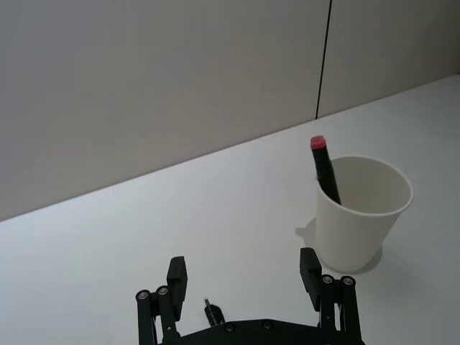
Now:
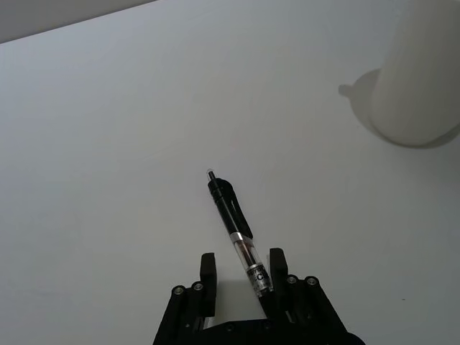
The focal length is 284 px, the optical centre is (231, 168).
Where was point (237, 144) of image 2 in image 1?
[224, 277]
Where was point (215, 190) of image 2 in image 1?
[209, 313]
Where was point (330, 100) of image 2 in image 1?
[289, 238]
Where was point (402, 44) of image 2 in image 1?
[318, 213]
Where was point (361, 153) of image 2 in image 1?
hidden
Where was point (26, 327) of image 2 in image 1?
out of view
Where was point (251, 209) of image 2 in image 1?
hidden
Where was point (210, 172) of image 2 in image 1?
[206, 299]
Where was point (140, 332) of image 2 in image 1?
out of view
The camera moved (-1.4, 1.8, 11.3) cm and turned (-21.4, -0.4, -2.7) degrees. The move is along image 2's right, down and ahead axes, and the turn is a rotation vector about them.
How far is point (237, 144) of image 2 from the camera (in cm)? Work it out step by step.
Match in image 1: (224, 277)
Lens distortion: small
Without the rotation = (224, 277) rotated by (21.4, 0.4, 2.7) degrees = (224, 166)
Disparity in y = 166 - 144 = 22 px
Pixels from centre = 166 - 168 = -2 px
Depth = (focal length * move down - pixels from centre * move ahead) / disparity = (284 * 1.8 - (-2) * 11.3) / 22 = (511.2 - (-22.6)) / 22 = 533.8 / 22 = 24.3 cm
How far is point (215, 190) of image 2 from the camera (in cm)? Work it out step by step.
Match in image 1: (209, 313)
Lens distortion: small
Without the rotation = (209, 313) rotated by (21.4, 0.4, 2.7) degrees = (209, 195)
Disparity in x = 209 - 215 = -6 px, too small to triangulate
Depth: about 20.4 cm
